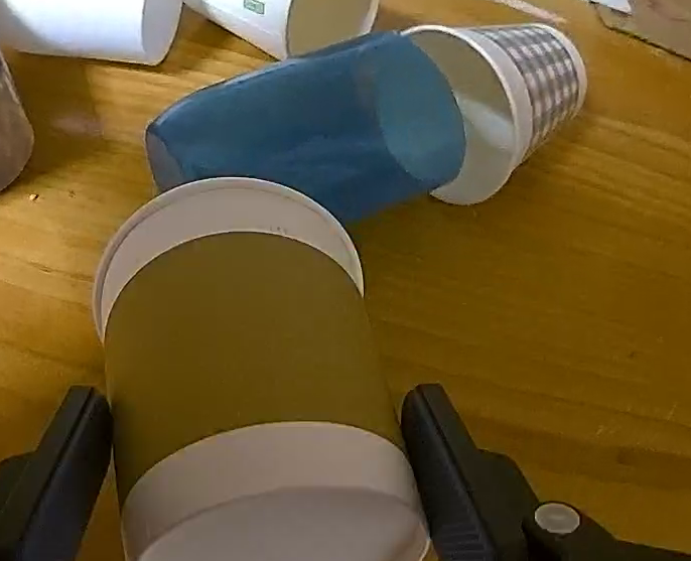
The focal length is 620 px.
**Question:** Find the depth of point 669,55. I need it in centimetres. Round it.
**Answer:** Approximately 37 cm.

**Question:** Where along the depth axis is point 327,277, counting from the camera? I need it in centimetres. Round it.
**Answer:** Somewhere near 13 cm.

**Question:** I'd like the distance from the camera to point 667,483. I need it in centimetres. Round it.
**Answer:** About 20 cm.

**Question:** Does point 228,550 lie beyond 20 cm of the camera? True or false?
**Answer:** false

